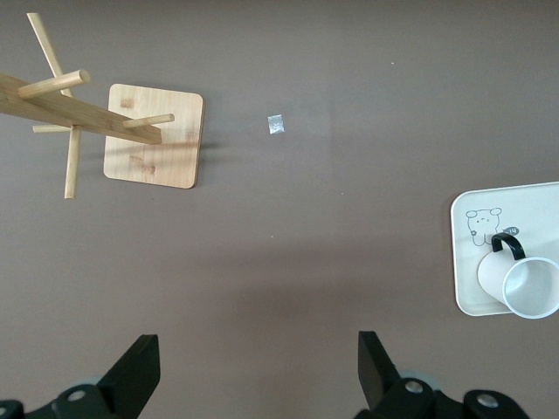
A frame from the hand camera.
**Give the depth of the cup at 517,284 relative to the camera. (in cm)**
56.6 cm

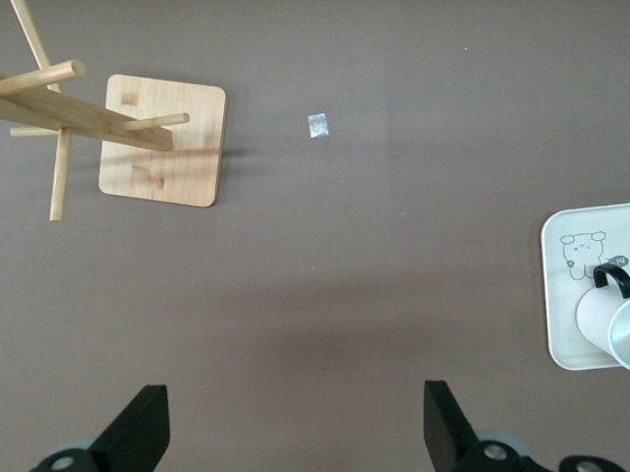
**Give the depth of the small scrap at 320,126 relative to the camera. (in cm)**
57.4 cm

